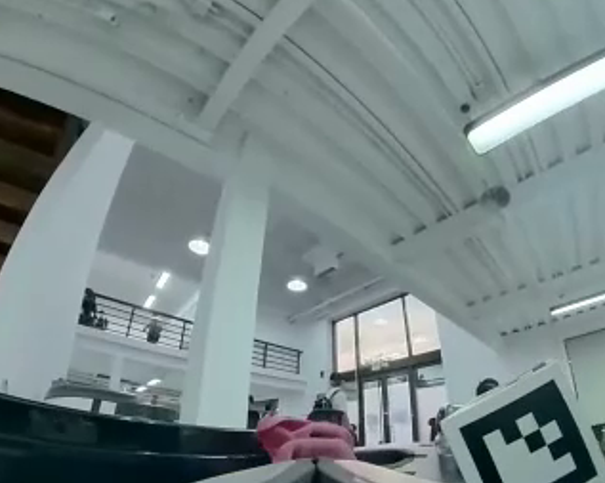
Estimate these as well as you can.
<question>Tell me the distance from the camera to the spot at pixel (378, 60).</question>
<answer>It's 1.50 m away.</answer>
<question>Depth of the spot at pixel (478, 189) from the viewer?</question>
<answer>Approximately 2.12 m.</answer>
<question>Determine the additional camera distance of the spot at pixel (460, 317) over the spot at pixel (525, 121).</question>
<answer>My estimate is 2.14 m.</answer>
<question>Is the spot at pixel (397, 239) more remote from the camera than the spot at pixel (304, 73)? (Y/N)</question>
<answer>Y</answer>
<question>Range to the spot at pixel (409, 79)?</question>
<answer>I'd estimate 1.56 m.</answer>
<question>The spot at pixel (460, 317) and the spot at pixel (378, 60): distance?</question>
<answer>I get 3.22 m.</answer>
